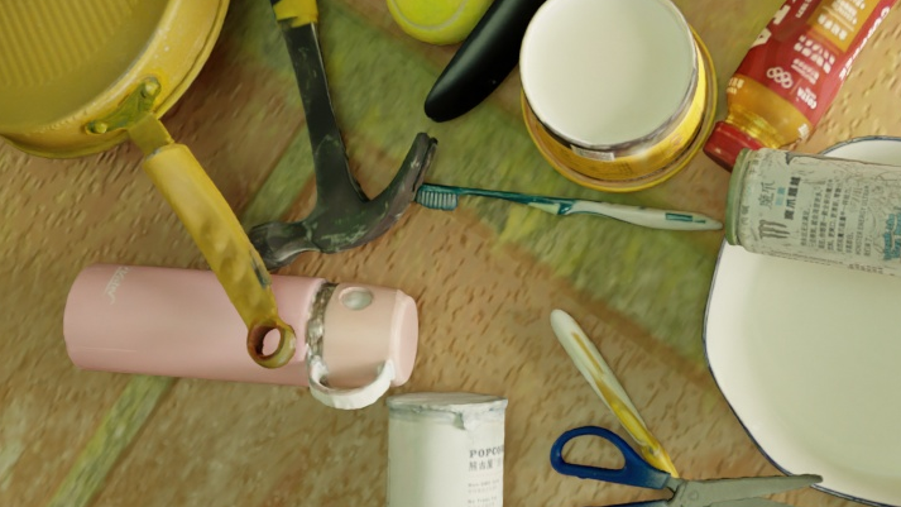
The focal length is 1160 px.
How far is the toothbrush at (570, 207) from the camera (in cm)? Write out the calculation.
Opposite edges: (416, 196), (722, 223)
Actual span across the line of sight ≈ 18.6 cm
Apparent span = √((722 − 416)² + (223 − 196)²) = 307 px
Distance from the camera = focal length × actual span / apparent span = 1160 × 18.6 / 307 = 70.3 cm
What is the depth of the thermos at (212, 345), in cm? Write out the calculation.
Opposite edges: (64, 307), (416, 354)
Actual span across the line of sight ≈ 20.9 cm
Apparent span = √((416 − 64)² + (354 − 307)²) = 355 px
Distance from the camera = focal length × actual span / apparent span = 1160 × 20.9 / 355 = 68.3 cm
